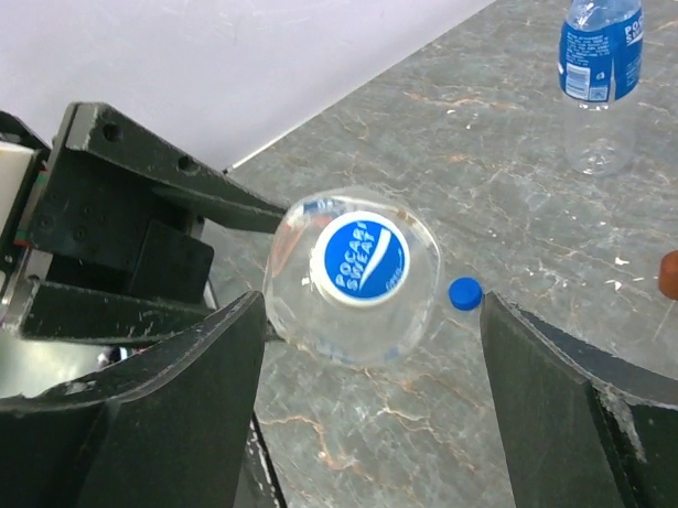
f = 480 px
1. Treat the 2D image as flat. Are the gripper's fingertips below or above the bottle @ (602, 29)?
below
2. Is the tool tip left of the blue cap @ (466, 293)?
yep
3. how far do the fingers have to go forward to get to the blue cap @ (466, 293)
~15.9 centimetres
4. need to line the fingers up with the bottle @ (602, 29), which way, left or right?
right
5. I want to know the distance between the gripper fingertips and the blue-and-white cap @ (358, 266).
~1.4 centimetres
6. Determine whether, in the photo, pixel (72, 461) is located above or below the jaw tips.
below
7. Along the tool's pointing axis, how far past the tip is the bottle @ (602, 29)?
~27.6 centimetres
